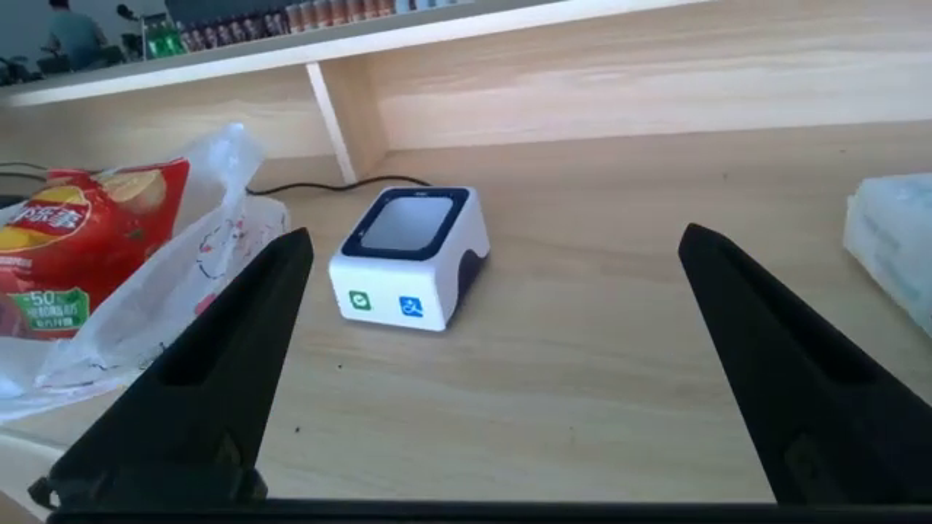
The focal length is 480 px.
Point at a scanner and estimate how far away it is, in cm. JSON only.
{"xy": [408, 258], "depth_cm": 35.7}
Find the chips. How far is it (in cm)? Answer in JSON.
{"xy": [80, 232], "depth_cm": 41.1}
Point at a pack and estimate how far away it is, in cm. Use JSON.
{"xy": [896, 239], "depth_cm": 29.8}
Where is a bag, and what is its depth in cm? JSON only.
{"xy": [204, 277], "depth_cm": 40.6}
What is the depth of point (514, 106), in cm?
61.2
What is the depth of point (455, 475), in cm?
27.8
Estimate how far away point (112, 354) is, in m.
0.352
